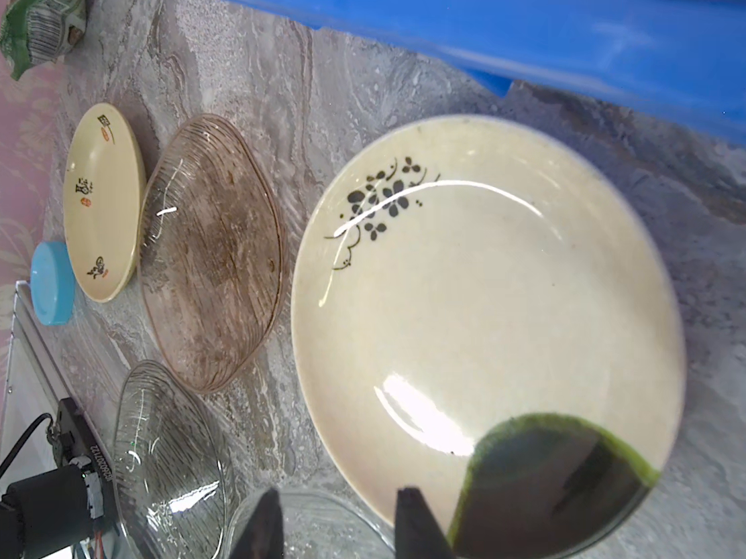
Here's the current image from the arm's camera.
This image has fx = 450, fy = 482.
Tell me whether the jaws would still fall short of the cream plate @ (488, 327) once pushed 0.1m along their axis. Reply YES or NO. NO
how far left right up down to get on the blue plastic bin @ (702, 9)
Roughly is fine. right 0.04m, up 0.09m
Tell me the sideways offset of the cream plate @ (488, 327) relative to the end effector. Roughly is fine. right 0.06m
Guess how far the blue plastic bin @ (702, 9) is from the lens. Roughly is fine. ~0.05m
